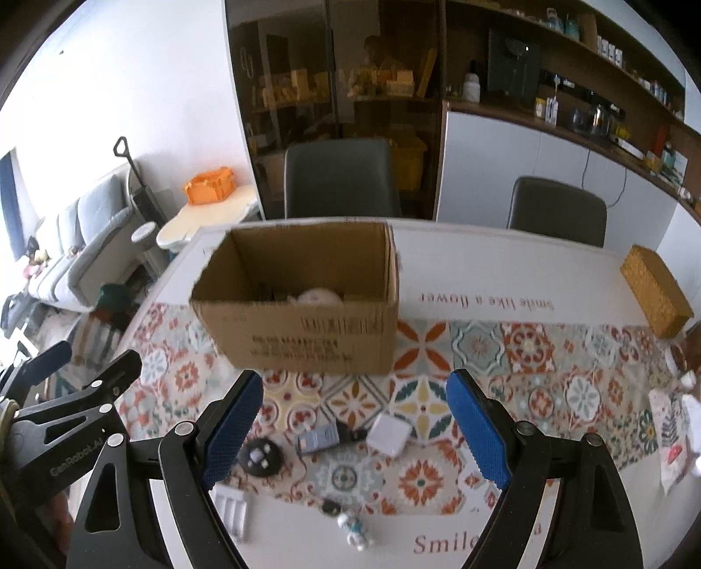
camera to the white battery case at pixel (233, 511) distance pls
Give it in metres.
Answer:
Approximately 0.228 m.
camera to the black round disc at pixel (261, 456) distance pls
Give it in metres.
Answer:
Approximately 0.264 m.
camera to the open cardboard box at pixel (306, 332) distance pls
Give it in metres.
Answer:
Approximately 0.279 m.
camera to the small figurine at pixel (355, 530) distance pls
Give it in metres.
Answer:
Approximately 0.207 m.
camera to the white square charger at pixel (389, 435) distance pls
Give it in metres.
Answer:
Approximately 0.278 m.
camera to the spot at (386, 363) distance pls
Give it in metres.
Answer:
Approximately 0.328 m.
